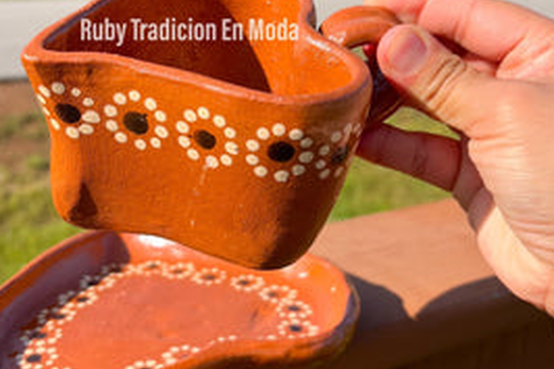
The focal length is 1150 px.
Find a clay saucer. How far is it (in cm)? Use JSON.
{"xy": [144, 328], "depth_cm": 40.0}
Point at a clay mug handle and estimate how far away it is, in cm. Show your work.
Pixel: (365, 36)
Endpoints: (353, 7), (388, 115)
Apparent size = sqrt((388 - 353)^2 + (115 - 7)^2) = 114 px
Real size: about 3.9 cm
Distance = focal length * real size / apparent size = 1150 * 3.9 / 114 = 39.3 cm
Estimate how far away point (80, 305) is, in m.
0.41
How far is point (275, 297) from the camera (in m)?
0.43
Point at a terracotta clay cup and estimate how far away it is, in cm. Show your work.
Pixel: (207, 109)
Endpoints: (44, 109), (390, 109)
Apparent size = 390 - 44 = 346 px
Real size: about 10.7 cm
Distance = focal length * real size / apparent size = 1150 * 10.7 / 346 = 35.6 cm
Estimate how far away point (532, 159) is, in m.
0.40
